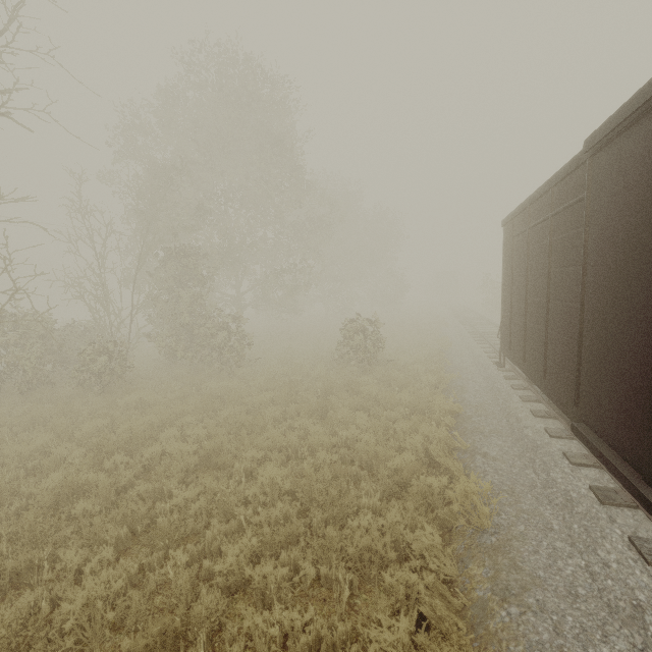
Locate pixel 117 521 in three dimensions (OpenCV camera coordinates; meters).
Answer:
(-3.24, 3.04, 5.07)

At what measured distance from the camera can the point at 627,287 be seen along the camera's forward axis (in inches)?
131

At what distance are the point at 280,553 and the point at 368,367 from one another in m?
9.03

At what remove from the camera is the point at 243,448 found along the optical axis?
7.15 metres

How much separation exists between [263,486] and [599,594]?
15.9 feet

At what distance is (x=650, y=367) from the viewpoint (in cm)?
298

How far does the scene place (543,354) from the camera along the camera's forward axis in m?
5.82

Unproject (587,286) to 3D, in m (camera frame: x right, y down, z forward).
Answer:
(3.35, -0.50, 4.18)

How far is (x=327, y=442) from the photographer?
6.92 m

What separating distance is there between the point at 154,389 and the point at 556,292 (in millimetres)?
12668

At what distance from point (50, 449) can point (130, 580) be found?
5.32 m

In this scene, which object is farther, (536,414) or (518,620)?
(536,414)

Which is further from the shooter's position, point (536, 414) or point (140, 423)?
point (140, 423)

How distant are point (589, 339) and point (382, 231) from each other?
3282 cm

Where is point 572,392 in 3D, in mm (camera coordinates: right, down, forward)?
(3499, 949, 4637)

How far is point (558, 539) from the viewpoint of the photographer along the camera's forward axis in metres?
4.16

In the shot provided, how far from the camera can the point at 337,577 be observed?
164 inches

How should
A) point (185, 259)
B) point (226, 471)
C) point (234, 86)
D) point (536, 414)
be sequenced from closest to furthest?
point (226, 471) → point (536, 414) → point (185, 259) → point (234, 86)

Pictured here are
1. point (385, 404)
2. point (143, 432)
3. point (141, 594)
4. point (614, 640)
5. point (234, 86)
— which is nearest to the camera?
point (614, 640)

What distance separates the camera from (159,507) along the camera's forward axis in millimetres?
5531

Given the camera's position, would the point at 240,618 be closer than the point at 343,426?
Yes

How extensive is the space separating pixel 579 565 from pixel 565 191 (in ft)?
16.2
